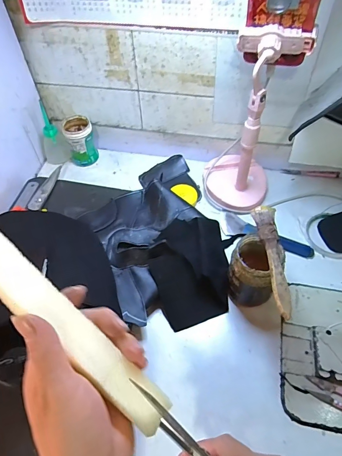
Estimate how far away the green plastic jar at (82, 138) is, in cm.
62.4
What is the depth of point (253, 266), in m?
0.412
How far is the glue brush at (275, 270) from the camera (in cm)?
39.2
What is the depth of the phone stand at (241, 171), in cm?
49.9
